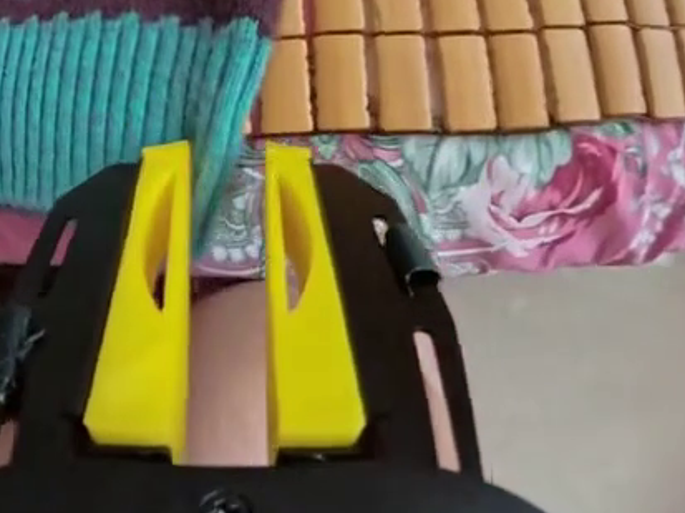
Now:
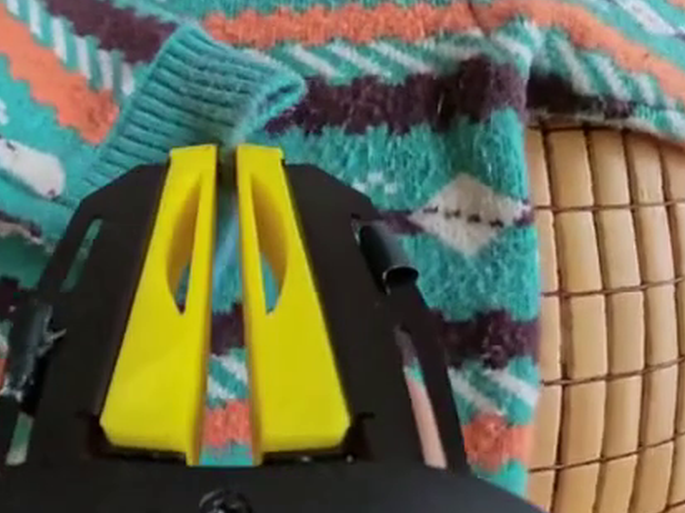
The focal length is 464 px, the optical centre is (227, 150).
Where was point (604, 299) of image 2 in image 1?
out of view
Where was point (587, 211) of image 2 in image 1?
out of view
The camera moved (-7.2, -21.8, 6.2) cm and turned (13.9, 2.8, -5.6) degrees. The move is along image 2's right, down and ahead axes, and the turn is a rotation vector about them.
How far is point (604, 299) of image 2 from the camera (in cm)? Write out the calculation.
In image 1: out of view, so can't triangulate
Depth ≈ 17.3 cm
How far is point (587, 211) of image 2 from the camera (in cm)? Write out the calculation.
In image 1: out of view, so can't triangulate
Depth ≈ 18.8 cm
